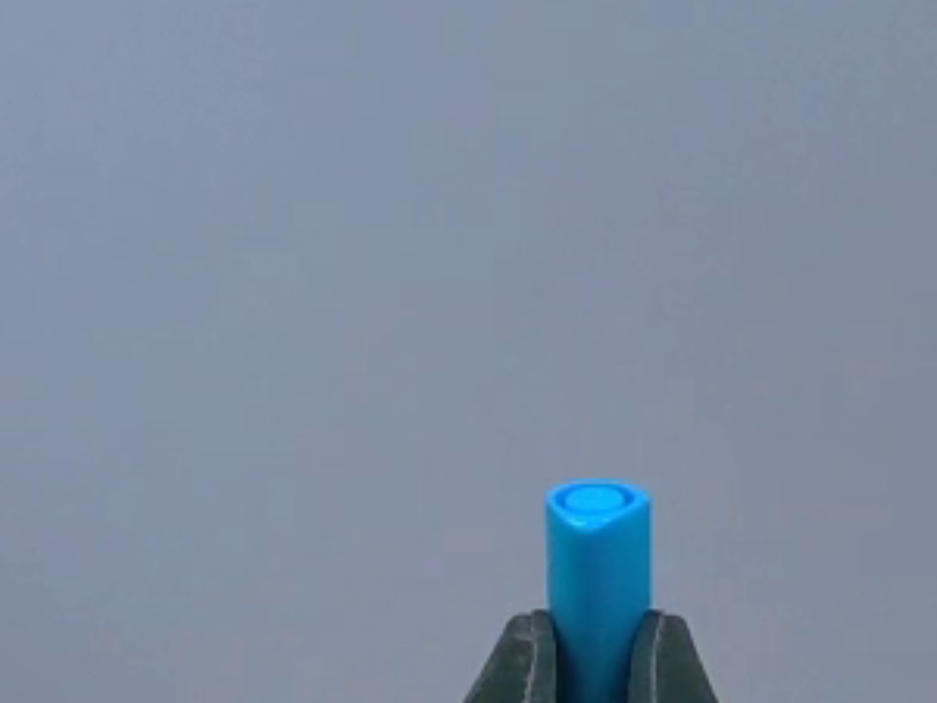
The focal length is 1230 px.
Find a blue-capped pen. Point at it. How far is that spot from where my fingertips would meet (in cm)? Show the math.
Where the fingertips would meet: pixel (601, 647), depth ≈ 14.9 cm
Blue-capped pen: pixel (598, 579), depth ≈ 13.4 cm
Forward = object depth - fingertip depth = 13.4 - 14.9 = -1.5 cm
Right of the fingertips ≈ 0.0 cm
Down from the fingertips ≈ -0.9 cm
Straight-line distance = sqrt(forward^2 + right^2 + down^2) = sqrt((-1.5)^2 + 0.0^2 + (-0.9)^2) = 1.7 cm
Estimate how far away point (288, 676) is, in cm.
48.6
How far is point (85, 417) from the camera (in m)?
0.472
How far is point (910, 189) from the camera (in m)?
0.375
